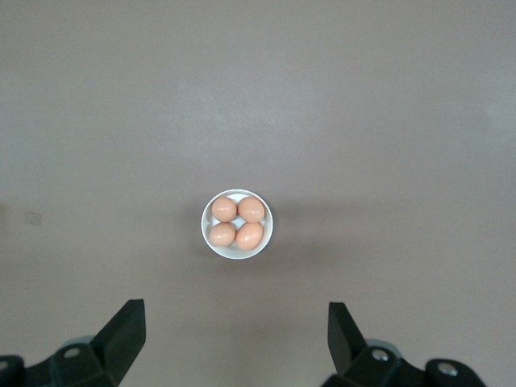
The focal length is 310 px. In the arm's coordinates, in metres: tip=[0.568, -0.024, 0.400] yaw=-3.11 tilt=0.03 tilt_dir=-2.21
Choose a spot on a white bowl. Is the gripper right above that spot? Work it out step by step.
White bowl: at (231, 251)
Going straight down, the gripper lands at: (247, 210)
Gap right in the picture: about -0.028 m
Gap up in the picture: about -0.073 m
Picture right, in the arm's axes = (cos(yaw), sin(yaw)) = (cos(-3.11), sin(-3.11)) = (-1.000, -0.032)
Picture up, in the arm's axes = (-sin(yaw), cos(yaw)) = (0.032, -1.000)
Move = gap right * picture right + gap up * picture up = -0.028 * (-1.000, -0.032) + (-0.073) * (0.032, -1.000) = (0.026, 0.074) m
Goal = tip + move = (0.568, -0.024) + (0.026, 0.074) = (0.594, 0.050) m
Distance to move = sqrt(0.026^2 + 0.074^2) = 0.078 m
Lined up (within 0.02 m)? 0.078 >= 0.02, so no
